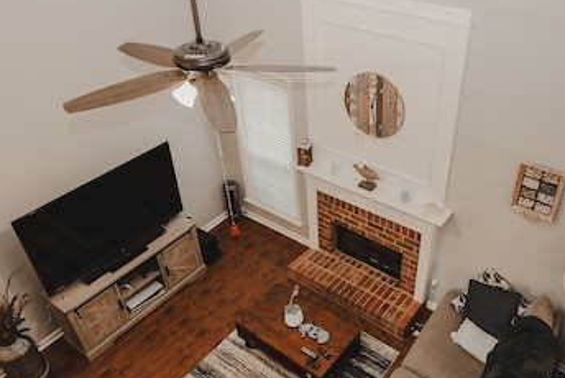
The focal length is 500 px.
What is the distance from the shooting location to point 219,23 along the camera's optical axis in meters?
5.10

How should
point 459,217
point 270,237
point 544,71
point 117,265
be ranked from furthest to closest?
point 270,237 > point 117,265 > point 459,217 > point 544,71

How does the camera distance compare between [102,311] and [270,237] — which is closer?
[102,311]

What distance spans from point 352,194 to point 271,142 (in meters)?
1.22

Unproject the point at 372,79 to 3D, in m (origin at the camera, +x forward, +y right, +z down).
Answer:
(4.19, 0.78, -0.94)

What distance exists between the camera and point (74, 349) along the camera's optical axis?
5184mm

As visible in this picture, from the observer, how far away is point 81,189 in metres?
4.64

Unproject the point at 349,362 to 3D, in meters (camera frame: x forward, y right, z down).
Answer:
(4.67, 0.65, 1.63)

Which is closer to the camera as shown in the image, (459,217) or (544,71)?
(544,71)

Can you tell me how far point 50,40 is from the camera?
171 inches

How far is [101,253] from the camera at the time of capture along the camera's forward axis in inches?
195

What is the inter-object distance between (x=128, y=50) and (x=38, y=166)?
2.60 meters

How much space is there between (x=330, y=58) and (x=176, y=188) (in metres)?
2.12

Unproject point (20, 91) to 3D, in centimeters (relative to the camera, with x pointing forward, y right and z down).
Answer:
(433, -202, -78)

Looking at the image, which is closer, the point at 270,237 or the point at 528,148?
the point at 528,148

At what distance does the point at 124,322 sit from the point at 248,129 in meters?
2.34

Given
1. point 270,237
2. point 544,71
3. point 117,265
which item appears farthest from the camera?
point 270,237

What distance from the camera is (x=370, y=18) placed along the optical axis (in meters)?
3.89

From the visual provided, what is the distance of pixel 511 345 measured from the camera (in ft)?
11.6

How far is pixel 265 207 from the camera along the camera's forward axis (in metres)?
6.17

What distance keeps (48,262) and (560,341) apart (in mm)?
4449

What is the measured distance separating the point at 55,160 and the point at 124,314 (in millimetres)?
1592

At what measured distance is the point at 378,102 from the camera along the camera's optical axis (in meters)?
4.26
